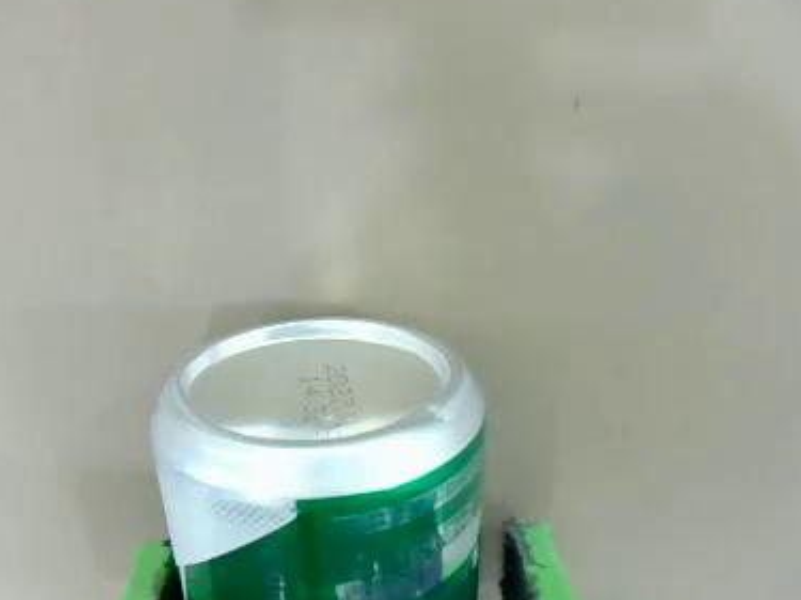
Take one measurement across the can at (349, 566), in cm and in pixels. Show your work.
True span ≈ 4.7 cm
Edges: (178, 566), (477, 566)
Span in pixels = 477 - 178 = 299 px
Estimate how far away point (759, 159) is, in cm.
12.8
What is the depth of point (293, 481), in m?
0.101
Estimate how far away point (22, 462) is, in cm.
16.5
